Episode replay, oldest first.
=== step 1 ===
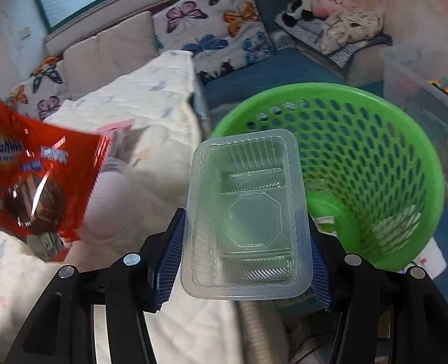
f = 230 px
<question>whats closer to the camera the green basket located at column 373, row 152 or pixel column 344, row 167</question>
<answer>green basket located at column 373, row 152</answer>
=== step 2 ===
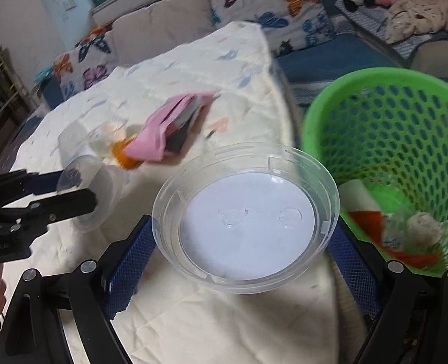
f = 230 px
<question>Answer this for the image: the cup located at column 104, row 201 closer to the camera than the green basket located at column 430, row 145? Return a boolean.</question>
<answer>true</answer>
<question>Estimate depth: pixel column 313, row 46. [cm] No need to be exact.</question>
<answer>94</answer>
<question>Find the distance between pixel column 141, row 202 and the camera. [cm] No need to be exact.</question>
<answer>23</answer>
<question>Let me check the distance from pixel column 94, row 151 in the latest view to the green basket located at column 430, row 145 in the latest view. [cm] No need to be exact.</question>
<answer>48</answer>
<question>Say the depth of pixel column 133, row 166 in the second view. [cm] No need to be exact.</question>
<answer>27</answer>
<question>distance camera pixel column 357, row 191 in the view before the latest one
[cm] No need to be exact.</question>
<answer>36</answer>
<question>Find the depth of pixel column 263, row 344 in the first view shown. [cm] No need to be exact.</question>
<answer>14</answer>
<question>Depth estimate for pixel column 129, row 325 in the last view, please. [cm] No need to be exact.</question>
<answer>16</answer>
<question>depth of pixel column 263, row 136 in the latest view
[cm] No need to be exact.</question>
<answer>23</answer>
